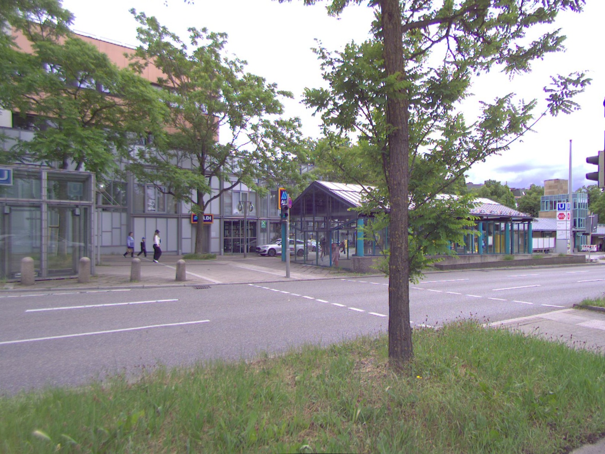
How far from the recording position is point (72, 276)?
12728mm

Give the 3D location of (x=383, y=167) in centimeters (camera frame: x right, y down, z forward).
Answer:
(73, -52, 332)

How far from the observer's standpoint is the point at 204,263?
1964 cm

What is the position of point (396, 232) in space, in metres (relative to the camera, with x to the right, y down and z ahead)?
(0.84, 0.05, 3.28)

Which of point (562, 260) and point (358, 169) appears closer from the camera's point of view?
point (358, 169)

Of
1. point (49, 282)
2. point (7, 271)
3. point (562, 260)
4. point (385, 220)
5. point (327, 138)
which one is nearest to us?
point (385, 220)

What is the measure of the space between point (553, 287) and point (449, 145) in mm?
9778

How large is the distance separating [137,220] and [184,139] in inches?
316

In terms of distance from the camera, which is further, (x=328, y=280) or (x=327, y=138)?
(x=328, y=280)

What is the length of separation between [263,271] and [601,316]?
12.1 meters

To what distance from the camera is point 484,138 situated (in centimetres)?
307

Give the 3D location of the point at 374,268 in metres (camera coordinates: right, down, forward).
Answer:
(0.69, 0.39, 3.53)

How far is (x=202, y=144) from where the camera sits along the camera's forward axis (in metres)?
25.6

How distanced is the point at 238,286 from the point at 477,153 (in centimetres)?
987

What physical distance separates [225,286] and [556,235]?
1198 inches

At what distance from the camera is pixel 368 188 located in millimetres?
3708

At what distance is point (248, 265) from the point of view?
19373 mm

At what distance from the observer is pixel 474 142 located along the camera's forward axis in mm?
3682

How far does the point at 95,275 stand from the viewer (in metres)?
13.0

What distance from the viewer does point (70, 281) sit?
12.1 m

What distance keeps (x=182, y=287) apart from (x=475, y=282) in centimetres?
993

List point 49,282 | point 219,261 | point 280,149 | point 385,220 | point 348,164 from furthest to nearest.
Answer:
1. point 280,149
2. point 219,261
3. point 49,282
4. point 348,164
5. point 385,220

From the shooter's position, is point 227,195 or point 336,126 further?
point 227,195
